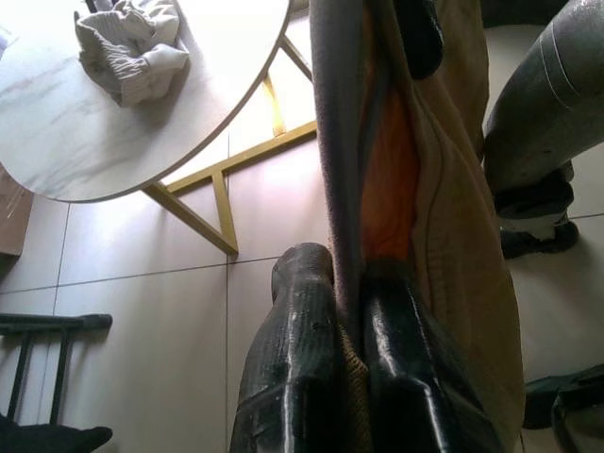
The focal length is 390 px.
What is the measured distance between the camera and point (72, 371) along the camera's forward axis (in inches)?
37.91

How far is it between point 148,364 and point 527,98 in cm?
91.8

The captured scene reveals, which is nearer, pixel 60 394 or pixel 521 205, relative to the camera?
pixel 521 205

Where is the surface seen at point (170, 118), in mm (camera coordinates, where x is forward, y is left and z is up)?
(460, 163, 132)

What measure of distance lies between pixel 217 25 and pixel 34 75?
1.105 ft

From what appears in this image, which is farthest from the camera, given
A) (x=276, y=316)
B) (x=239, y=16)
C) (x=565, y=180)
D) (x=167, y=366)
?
(x=167, y=366)

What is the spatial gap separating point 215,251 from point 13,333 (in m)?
0.521

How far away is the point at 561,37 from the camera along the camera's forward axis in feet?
0.794

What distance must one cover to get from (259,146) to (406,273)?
900 millimetres

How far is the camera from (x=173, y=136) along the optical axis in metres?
0.451

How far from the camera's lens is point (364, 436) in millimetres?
61

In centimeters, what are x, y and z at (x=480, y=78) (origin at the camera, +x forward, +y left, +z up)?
(20.0, -9.6, 7.9)

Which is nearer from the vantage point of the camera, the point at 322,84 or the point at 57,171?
the point at 322,84

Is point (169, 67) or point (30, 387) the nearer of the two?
point (169, 67)

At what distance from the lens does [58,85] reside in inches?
21.85

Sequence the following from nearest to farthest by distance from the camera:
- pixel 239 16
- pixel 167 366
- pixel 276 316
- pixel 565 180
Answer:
pixel 276 316 → pixel 565 180 → pixel 239 16 → pixel 167 366

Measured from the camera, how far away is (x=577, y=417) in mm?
341

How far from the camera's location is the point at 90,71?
0.449m

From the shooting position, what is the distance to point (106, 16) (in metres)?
0.457

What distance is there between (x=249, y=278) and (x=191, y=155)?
0.452 metres

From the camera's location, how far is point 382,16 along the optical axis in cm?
9.5

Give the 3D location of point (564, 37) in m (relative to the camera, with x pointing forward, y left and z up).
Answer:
(0.239, -0.169, 0.122)

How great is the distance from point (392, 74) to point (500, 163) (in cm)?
30.1
